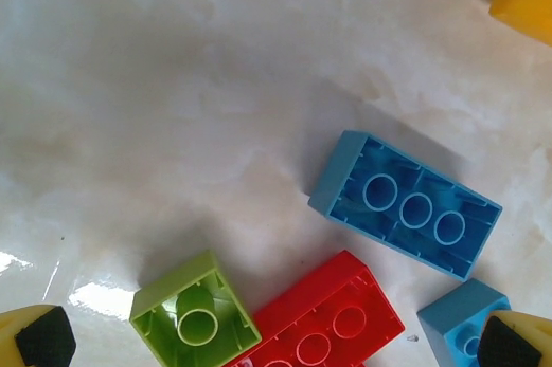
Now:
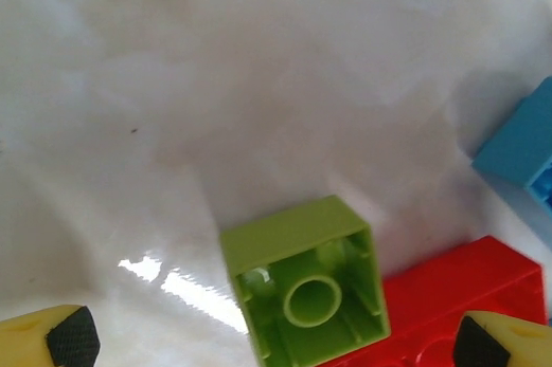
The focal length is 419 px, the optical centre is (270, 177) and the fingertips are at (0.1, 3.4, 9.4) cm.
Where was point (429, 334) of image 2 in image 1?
[301, 332]
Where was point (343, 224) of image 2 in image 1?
[200, 272]
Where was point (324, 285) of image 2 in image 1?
[204, 313]
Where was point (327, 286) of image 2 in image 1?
[206, 313]
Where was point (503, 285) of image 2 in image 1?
[343, 284]
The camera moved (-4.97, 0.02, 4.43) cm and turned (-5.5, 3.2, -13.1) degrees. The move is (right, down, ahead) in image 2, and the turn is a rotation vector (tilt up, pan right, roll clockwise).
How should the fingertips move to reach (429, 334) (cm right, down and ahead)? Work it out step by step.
Same point in image 1: (301, 332)
Lens distortion: small
Without the rotation = (301, 332) rotated by (5.5, -3.2, 13.1) degrees = (247, 288)
Disparity in x = 247 - 429 = -182 px
Pixels from centre = 247 - 270 = -23 px
Depth = (focal length * move right - pixels from centre * move ahead) / disparity = (419 * (-4.97) - (-23) * 4.43) / (-182) = (-2082.43 - (-101.89)) / (-182) = -1980.54 / (-182) = 10.9 cm
Right of the camera = (x - centre x) * depth / focal length = (429 - 270) * 10.9 / 419 = 4.1 cm
Down from the camera = (y - centre y) * depth / focal length = (334 - 177) * 10.9 / 419 = 4.1 cm
Offset = (right, down, depth) - fingertips = (4.1, 4.1, 10.9) - (0.1, 3.4, 9.4) = (4.0, 0.7, 1.5) cm
Between the fingers? maybe
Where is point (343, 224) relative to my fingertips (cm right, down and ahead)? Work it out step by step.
Same point in image 1: (200, 272)
Lens distortion: small
Without the rotation = (200, 272) rotated by (5.5, -3.2, 13.1) degrees = (162, 211)
Disparity in x = 162 - 343 = -181 px
Pixels from centre = 162 - 270 = -108 px
Depth = (focal length * move right - pixels from centre * move ahead) / disparity = (419 * (-4.97) - (-108) * 4.43) / (-181) = (-2082.43 - (-478.44)) / (-181) = -1603.99 / (-181) = 8.9 cm
Right of the camera = (x - centre x) * depth / focal length = (343 - 270) * 8.9 / 419 = 1.6 cm
Down from the camera = (y - centre y) * depth / focal length = (224 - 177) * 8.9 / 419 = 1.0 cm
Offset = (right, down, depth) - fingertips = (1.6, 1.0, 8.9) - (0.1, 3.4, 9.4) = (1.5, -2.4, -0.5) cm
Between the fingers? no
